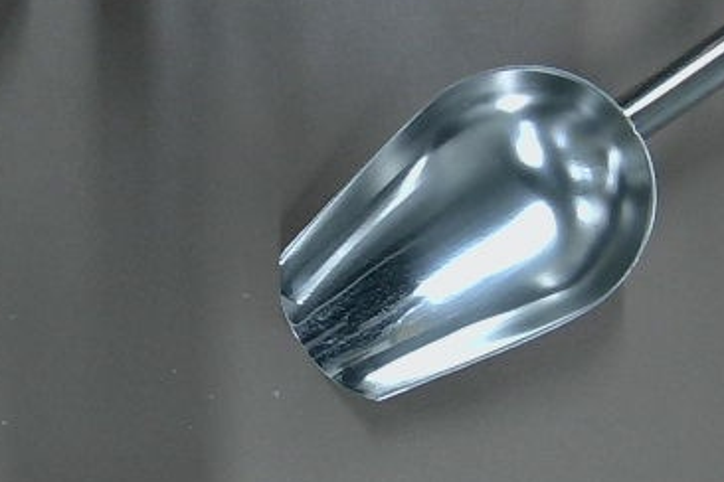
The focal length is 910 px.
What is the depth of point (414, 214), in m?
0.356
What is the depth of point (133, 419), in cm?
38.3
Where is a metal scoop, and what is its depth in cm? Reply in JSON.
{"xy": [497, 220], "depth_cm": 35.3}
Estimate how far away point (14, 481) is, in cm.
38.4
